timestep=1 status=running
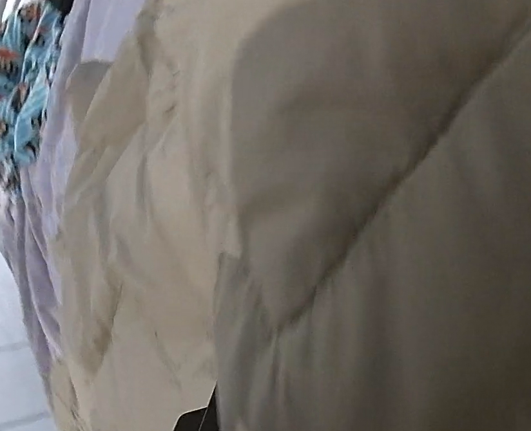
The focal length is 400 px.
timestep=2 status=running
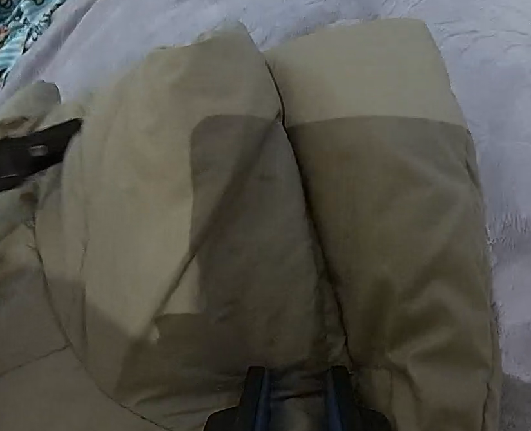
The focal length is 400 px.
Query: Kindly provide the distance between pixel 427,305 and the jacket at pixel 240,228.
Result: A string stretched from pixel 427,305 to the jacket at pixel 240,228 would measure 5.6 cm.
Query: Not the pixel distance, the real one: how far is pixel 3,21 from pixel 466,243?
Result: A straight line from pixel 3,21 to pixel 466,243 would be 92.2 cm long.
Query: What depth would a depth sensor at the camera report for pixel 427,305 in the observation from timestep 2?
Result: The camera's distance to pixel 427,305 in the observation from timestep 2 comes out to 9.7 cm.
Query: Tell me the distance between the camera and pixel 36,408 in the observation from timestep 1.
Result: Pixel 36,408 in the observation from timestep 1 appears at a camera distance of 151.4 cm.
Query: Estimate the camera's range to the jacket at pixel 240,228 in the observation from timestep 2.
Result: The distance between the lens and the jacket at pixel 240,228 in the observation from timestep 2 is 11.4 cm.
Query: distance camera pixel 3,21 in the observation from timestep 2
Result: The distance from the camera to pixel 3,21 in the observation from timestep 2 is 63.6 cm.
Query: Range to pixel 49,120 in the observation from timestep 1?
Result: From the lens, pixel 49,120 in the observation from timestep 1 is about 50.6 cm away.
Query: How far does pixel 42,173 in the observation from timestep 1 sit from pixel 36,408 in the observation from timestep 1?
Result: Going straight from pixel 36,408 in the observation from timestep 1 to pixel 42,173 in the observation from timestep 1 covers 155.6 cm.
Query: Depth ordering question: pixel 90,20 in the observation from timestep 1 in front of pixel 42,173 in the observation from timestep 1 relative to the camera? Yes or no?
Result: Yes
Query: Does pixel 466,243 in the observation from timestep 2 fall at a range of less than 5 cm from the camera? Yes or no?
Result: No
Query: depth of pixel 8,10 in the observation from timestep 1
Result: Relative to the camera, pixel 8,10 in the observation from timestep 1 sits at a depth of 102.7 cm.
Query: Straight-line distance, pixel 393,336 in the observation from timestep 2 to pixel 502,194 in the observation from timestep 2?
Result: The distance of pixel 393,336 in the observation from timestep 2 from pixel 502,194 in the observation from timestep 2 is about 7.8 cm.
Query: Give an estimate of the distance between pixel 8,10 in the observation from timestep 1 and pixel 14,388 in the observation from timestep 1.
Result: The 3D distance between pixel 8,10 in the observation from timestep 1 and pixel 14,388 in the observation from timestep 1 comes to 163.5 cm.
